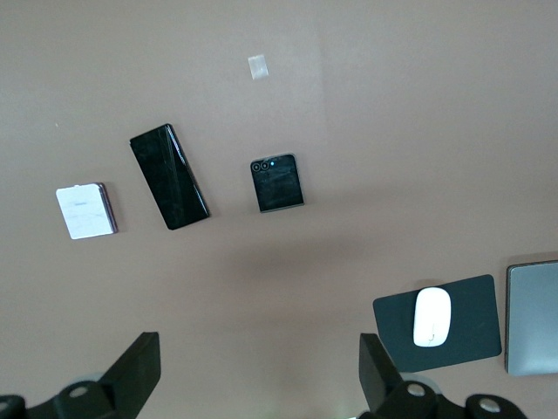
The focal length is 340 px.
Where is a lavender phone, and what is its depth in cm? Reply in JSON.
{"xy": [87, 211], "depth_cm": 54.4}
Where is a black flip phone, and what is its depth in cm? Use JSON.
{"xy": [278, 183], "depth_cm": 53.4}
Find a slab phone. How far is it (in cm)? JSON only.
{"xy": [170, 176], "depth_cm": 53.5}
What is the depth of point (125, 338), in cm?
61.6
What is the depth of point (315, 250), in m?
0.563
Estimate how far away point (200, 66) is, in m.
0.495
